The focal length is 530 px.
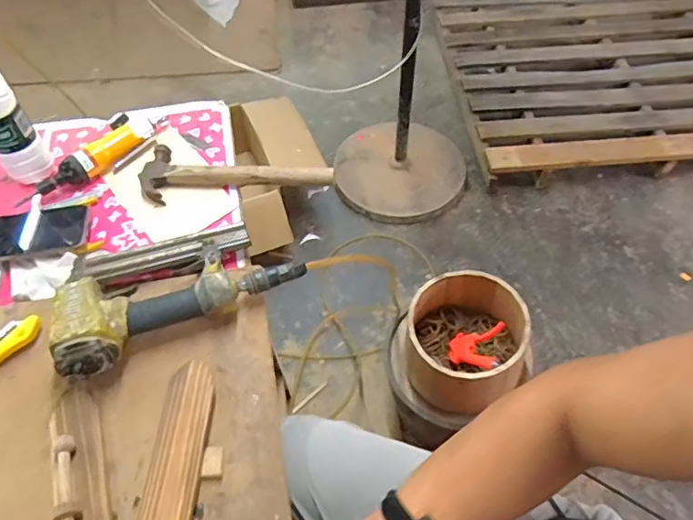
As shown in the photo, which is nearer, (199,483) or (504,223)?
(199,483)

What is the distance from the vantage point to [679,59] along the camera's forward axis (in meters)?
1.575

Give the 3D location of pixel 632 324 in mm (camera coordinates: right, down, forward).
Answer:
(694, 157, 1257)

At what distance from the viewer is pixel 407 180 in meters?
1.473

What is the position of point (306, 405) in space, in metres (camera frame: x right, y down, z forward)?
(-0.089, 0.325, 1.184)

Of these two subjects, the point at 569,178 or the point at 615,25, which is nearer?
the point at 569,178

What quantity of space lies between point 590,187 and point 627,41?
23.18 inches

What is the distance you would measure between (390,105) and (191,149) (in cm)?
100.8

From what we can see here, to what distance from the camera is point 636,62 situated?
1650 mm

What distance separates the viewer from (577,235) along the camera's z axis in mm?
1400

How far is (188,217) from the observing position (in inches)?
28.76

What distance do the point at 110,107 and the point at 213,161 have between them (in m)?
1.179

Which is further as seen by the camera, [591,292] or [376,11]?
[376,11]

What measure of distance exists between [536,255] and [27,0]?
5.573ft

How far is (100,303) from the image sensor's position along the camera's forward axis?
1.896ft

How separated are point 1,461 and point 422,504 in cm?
41.9

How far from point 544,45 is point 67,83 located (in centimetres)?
156.0

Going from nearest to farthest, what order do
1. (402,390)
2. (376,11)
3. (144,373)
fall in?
1. (144,373)
2. (402,390)
3. (376,11)

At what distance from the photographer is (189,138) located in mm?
801

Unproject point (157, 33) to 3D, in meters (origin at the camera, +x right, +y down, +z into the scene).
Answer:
(-0.628, -0.756, 1.782)

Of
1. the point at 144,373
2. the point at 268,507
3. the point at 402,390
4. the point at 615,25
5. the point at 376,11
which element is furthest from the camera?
the point at 376,11

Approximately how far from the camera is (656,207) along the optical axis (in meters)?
1.436

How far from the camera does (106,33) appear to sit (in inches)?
69.28
